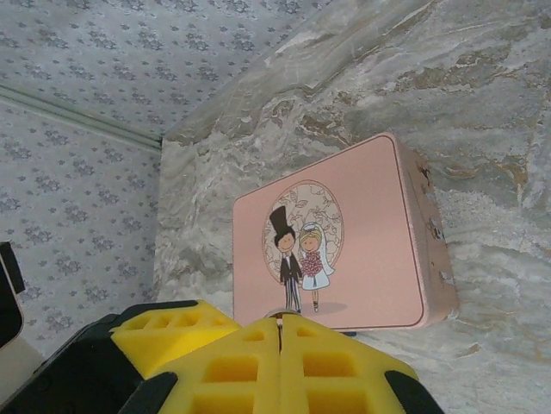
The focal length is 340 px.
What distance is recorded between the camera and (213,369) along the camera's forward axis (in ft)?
0.233

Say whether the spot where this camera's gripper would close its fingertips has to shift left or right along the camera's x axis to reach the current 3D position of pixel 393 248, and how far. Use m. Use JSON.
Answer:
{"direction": "right", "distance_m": 0.100}

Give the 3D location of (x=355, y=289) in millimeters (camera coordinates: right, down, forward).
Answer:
(73, 76, 311)

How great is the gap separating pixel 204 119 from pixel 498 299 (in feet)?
2.115

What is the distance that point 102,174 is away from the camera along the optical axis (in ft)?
2.723

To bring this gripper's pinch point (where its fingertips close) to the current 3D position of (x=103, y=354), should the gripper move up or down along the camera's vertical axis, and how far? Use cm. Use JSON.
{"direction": "down", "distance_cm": 2.9}

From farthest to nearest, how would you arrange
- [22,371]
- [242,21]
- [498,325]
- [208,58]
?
1. [208,58]
2. [242,21]
3. [498,325]
4. [22,371]

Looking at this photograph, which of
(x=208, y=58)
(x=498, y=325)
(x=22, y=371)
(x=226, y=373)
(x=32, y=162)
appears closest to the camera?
(x=226, y=373)

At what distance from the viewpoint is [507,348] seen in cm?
29.0

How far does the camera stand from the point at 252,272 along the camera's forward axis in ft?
1.359

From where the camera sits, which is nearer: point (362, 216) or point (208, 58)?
point (362, 216)

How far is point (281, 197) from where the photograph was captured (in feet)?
1.320

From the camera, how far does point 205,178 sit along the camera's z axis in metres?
0.700

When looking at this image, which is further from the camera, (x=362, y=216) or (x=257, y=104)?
(x=257, y=104)

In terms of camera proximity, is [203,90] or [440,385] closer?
[440,385]

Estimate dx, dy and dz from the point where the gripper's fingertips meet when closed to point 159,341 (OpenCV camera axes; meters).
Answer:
(-0.050, 0.021, 0.046)

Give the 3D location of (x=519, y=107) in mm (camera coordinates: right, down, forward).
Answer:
(234, -96, 320)

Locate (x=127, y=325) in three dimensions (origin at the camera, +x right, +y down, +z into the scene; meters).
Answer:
(-0.066, 0.053, 0.149)

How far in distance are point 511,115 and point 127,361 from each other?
37.8 cm

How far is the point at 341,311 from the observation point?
316 mm

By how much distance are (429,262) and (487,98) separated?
0.187 meters

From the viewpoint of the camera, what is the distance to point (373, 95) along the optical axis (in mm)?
443

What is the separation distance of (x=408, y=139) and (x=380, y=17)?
0.632 feet

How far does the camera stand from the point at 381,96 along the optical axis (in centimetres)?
43.4

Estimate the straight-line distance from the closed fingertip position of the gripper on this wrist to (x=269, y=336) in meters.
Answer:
0.015

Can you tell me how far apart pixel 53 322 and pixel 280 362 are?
792 millimetres

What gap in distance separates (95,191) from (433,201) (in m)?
0.757
